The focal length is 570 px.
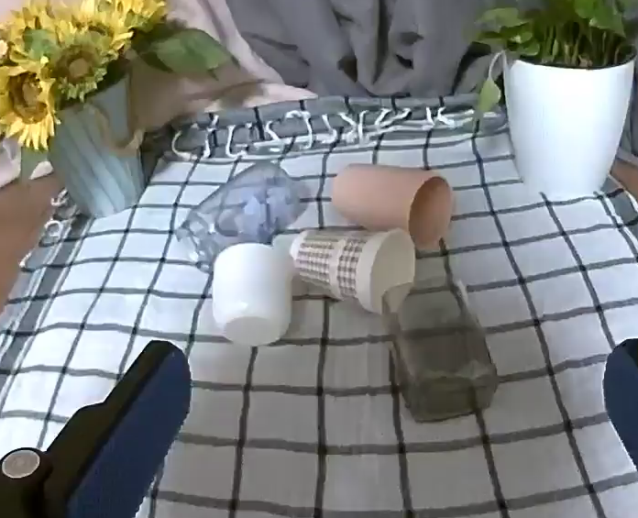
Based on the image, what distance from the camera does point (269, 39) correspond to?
2.391ft

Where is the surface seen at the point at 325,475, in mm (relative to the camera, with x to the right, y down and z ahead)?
(1, 147, 364)

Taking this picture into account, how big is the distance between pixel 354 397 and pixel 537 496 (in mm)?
153

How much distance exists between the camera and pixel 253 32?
72.5cm

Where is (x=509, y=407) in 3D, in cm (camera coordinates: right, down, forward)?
(13.2, 10.8, 37.6)

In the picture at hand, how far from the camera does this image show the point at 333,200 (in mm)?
568

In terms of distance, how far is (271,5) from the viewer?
643mm

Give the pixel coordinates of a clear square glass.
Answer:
[445, 349]

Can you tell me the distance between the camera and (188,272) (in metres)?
0.561

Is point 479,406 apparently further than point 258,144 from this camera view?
No

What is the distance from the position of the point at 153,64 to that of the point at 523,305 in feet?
1.734

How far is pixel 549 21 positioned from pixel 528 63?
49mm

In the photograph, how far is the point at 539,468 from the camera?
33.3cm

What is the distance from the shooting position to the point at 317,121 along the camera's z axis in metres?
0.716

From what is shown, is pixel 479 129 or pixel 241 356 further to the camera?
pixel 479 129

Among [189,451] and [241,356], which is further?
[241,356]

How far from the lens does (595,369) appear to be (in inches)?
15.06

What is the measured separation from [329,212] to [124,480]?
1.720ft
